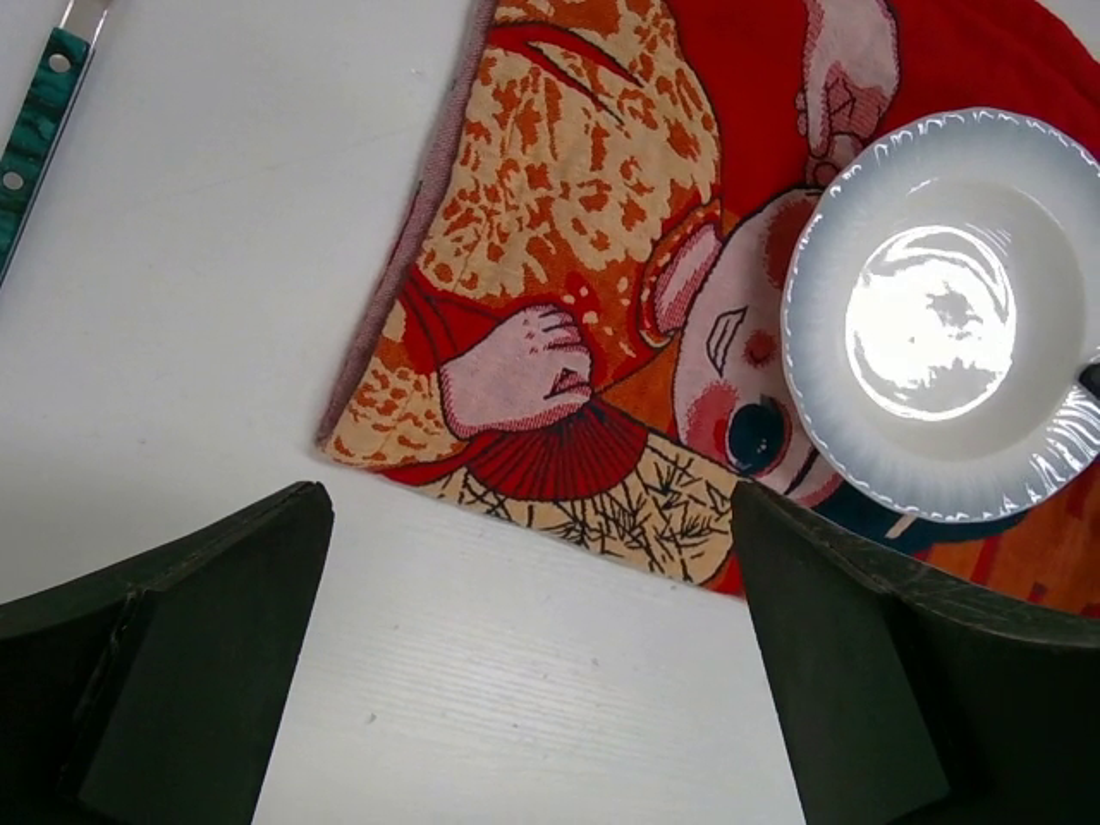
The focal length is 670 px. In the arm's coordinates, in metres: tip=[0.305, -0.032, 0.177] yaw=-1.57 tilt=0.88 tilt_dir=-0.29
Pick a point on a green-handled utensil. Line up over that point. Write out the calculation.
Green-handled utensil: pixel (62, 67)
Spot straight below the gripper: (428, 438)
Offset right in the picture ≈ -0.133 m
Offset up in the picture ≈ 0.142 m
Picture right, in the arm's axes = (cos(yaw), sin(yaw)) = (cos(-1.57), sin(-1.57)) = (0.001, -1.000)
Picture up, in the arm's axes = (-sin(yaw), cos(yaw)) = (1.000, 0.001)
Move = offset right · picture right + offset up · picture up = -0.133 · (0.001, -1.000) + 0.142 · (1.000, 0.001) = (0.142, 0.133) m
Target = tip + move = (0.305, -0.032) + (0.142, 0.133) = (0.447, 0.101) m
Distance to move = √(0.142² + 0.133²) = 0.195 m
Lined up before the move (within 0.02 m)? 0.195 ≥ 0.02, so no
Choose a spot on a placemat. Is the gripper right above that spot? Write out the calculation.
Placemat: pixel (562, 368)
Spot straight below the gripper: (428, 438)
Offset right in the picture ≈ 0.063 m
Offset up in the picture ≈ 0.031 m
Picture right, in the arm's axes = (cos(yaw), sin(yaw)) = (cos(-1.57), sin(-1.57)) = (0.001, -1.000)
Picture up, in the arm's axes = (-sin(yaw), cos(yaw)) = (1.000, 0.001)
Move = offset right · picture right + offset up · picture up = 0.063 · (0.001, -1.000) + 0.031 · (1.000, 0.001) = (0.031, -0.063) m
Target = tip + move = (0.305, -0.032) + (0.031, -0.063) = (0.336, -0.095) m
Distance to move = √(0.031² + (-0.063)²) = 0.070 m
Lined up (within 0.02 m)? 0.070 ≥ 0.02, so no
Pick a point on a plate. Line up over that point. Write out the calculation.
Plate: pixel (941, 299)
Spot straight below the gripper: (428, 438)
Offset right in the picture ≈ 0.292 m
Offset up in the picture ≈ 0.071 m
Picture right, in the arm's axes = (cos(yaw), sin(yaw)) = (cos(-1.57), sin(-1.57)) = (0.001, -1.000)
Picture up, in the arm's axes = (-sin(yaw), cos(yaw)) = (1.000, 0.001)
Move = offset right · picture right + offset up · picture up = 0.292 · (0.001, -1.000) + 0.071 · (1.000, 0.001) = (0.071, -0.292) m
Target = tip + move = (0.305, -0.032) + (0.071, -0.292) = (0.376, -0.324) m
Distance to move = √(0.071² + (-0.292)²) = 0.301 m
Lined up before the move (within 0.02 m)? 0.301 ≥ 0.02, so no
